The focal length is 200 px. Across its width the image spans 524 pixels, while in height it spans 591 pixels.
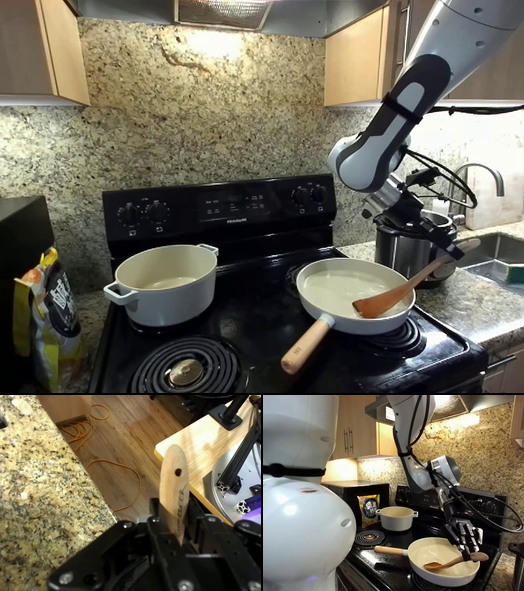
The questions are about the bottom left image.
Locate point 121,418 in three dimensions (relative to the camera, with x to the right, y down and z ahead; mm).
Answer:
(-84, -660, 1773)

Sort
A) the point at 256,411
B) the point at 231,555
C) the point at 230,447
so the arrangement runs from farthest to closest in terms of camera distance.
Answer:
the point at 256,411 > the point at 230,447 > the point at 231,555

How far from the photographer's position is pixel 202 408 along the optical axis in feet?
5.696

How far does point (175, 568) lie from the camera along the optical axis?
0.076m

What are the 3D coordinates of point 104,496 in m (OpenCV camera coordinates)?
(-0.178, 0.023, 1.382)

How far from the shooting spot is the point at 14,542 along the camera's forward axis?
13.83 inches

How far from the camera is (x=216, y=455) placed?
1.618ft

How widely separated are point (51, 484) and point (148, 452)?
4.299 feet

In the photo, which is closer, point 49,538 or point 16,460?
point 49,538

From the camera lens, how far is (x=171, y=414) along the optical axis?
6.306ft

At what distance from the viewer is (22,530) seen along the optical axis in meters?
0.363

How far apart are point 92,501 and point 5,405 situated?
331mm

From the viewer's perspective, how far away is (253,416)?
1.956 feet

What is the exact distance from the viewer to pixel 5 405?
1.621 feet

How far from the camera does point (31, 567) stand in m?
0.337

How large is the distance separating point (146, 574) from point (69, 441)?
5.192 ft

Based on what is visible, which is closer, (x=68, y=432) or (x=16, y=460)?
(x=16, y=460)

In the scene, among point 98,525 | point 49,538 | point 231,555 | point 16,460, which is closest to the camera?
point 231,555

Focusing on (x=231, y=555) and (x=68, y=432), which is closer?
(x=231, y=555)

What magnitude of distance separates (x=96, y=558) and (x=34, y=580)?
29.7 centimetres

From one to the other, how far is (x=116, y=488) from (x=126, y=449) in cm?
38.5

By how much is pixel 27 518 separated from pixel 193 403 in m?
2.044

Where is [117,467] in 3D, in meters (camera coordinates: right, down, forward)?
(-0.095, -0.193, 1.516)
